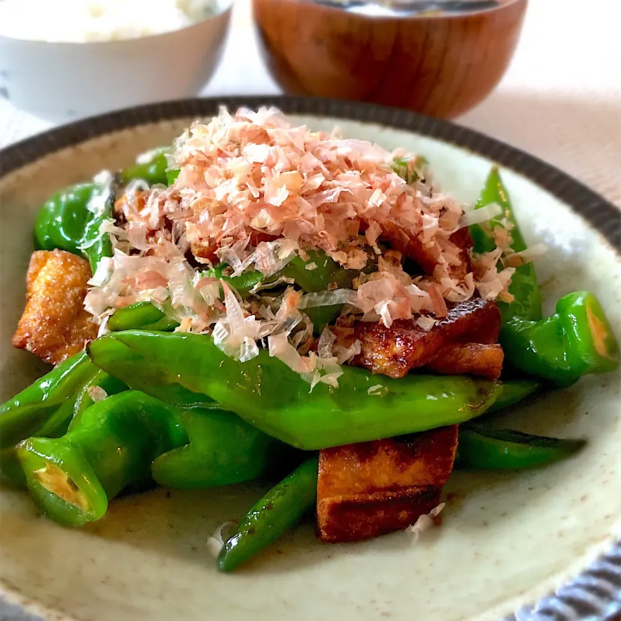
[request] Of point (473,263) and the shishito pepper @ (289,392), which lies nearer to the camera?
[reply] the shishito pepper @ (289,392)
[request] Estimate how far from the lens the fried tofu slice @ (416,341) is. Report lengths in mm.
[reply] 199mm
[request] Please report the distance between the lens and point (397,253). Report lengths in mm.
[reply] 220mm
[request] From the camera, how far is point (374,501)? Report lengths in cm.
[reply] 19.9cm
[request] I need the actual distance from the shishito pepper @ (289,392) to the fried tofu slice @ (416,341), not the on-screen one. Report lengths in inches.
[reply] 1.1in
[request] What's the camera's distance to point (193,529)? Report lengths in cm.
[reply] 20.6cm
